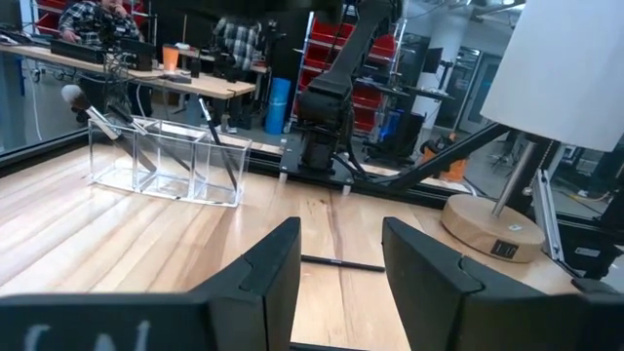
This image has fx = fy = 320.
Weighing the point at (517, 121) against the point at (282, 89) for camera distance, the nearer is the point at (517, 121).
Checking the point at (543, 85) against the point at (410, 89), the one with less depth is the point at (543, 85).
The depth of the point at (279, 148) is 67.5cm.
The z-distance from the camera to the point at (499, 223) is 44.9cm.
